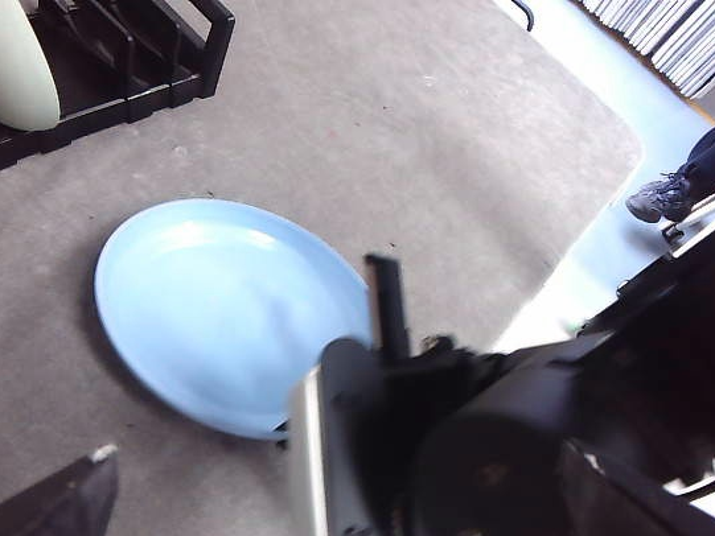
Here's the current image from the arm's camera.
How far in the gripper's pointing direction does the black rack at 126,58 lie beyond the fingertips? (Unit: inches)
15.1 inches.
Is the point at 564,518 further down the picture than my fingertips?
Yes.
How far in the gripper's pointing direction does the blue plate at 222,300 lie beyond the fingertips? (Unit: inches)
12.0 inches.
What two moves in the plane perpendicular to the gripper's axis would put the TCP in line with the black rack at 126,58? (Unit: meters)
Left 0.161 meters, then up 0.095 meters.
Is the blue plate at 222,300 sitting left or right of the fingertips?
Left.
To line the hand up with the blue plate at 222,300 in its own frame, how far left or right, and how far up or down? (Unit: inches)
Left 3.4 inches, then down 2.7 inches.
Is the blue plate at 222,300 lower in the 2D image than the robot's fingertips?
No.
